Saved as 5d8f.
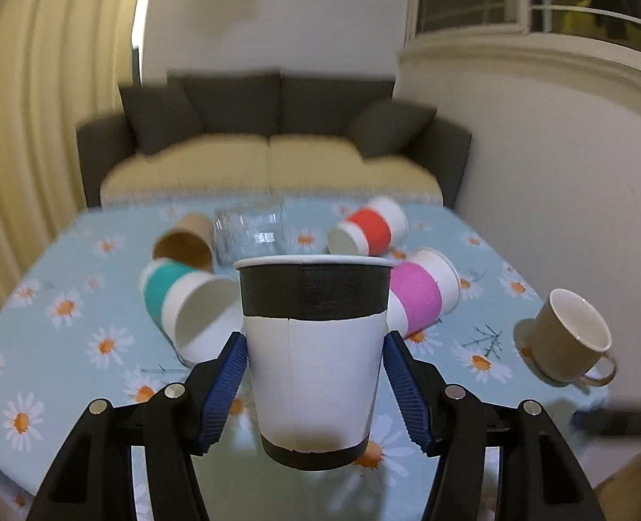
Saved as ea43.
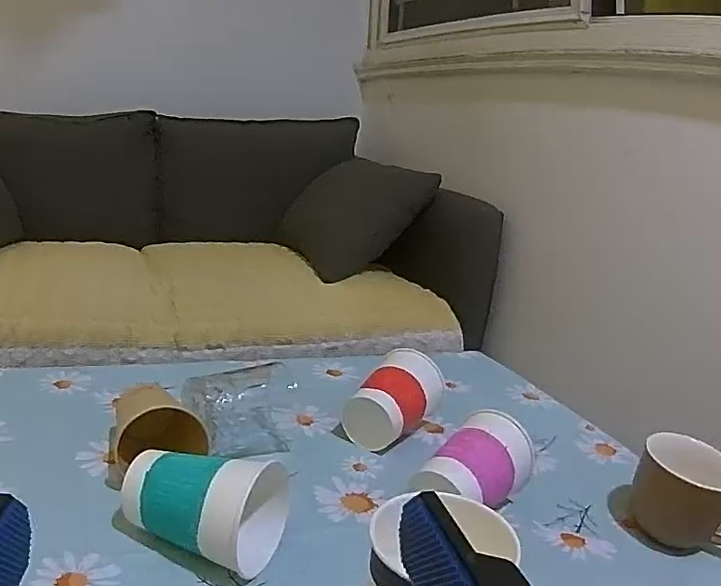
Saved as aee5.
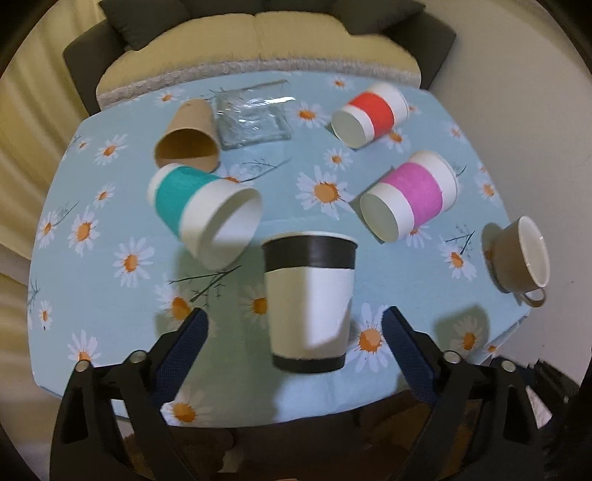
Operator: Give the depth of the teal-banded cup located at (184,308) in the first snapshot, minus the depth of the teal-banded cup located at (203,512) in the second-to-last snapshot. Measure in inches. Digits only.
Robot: -5
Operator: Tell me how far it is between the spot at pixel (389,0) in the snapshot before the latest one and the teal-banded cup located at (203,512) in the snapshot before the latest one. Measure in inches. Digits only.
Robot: 63
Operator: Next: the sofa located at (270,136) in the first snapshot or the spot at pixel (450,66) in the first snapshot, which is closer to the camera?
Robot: spot at pixel (450,66) in the first snapshot
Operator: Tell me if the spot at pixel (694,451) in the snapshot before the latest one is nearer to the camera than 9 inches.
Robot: No
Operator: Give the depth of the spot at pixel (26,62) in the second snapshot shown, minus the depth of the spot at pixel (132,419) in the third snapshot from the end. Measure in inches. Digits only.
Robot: 47
